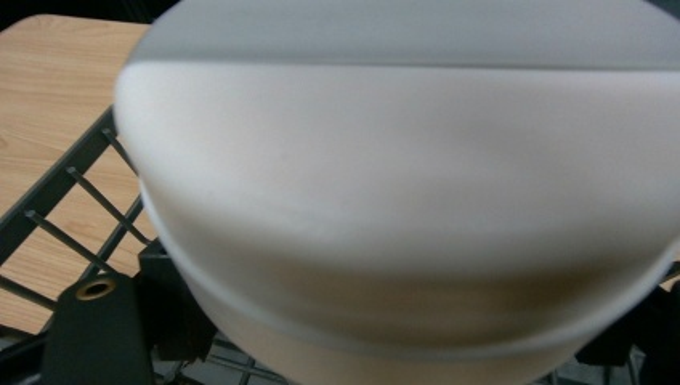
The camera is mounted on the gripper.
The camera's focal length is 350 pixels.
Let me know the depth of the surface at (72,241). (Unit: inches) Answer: 4.9 in
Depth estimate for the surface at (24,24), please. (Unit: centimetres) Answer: 41.3 cm
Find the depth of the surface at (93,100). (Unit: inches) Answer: 12.4 in
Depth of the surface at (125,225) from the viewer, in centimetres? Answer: 15.0 cm
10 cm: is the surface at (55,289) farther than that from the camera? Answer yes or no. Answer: Yes
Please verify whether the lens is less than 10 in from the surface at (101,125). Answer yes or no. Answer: Yes
